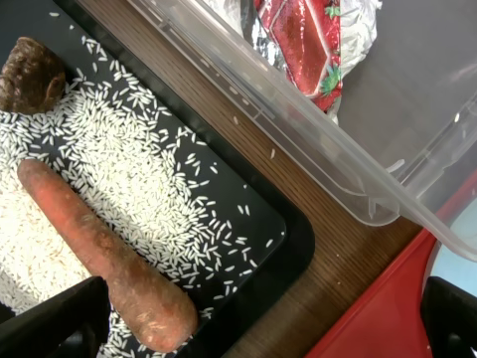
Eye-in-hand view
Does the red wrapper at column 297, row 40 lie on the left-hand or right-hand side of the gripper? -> right
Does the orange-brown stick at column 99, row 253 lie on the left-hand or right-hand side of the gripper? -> left
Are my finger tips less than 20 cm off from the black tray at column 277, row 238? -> yep
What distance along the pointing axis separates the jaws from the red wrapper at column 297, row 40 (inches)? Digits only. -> 5.1
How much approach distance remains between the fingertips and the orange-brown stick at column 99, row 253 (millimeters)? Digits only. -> 81
